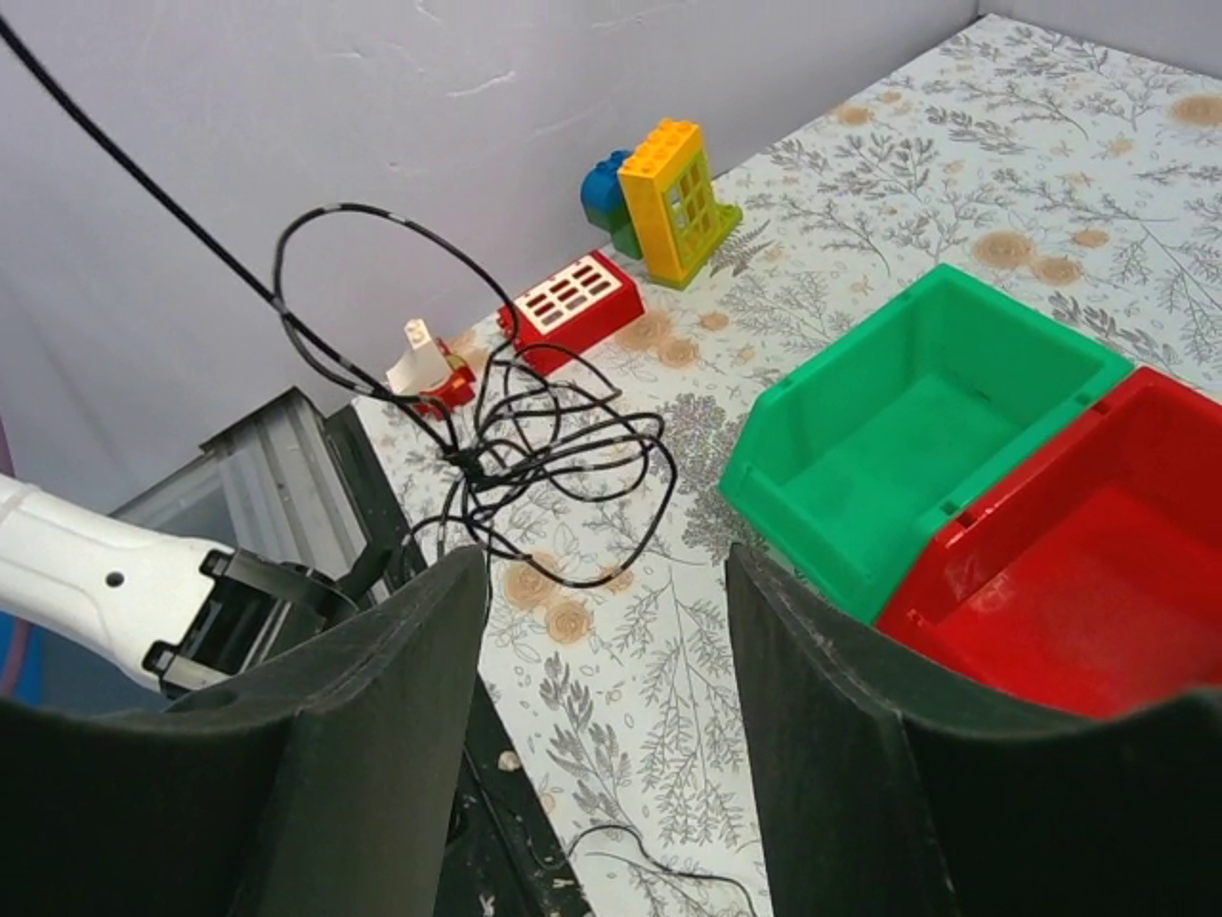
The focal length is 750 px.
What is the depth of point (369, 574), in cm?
45.8
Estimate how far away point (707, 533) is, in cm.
46.3
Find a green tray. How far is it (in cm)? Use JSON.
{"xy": [888, 430], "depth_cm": 46.7}
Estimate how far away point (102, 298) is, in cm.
53.7
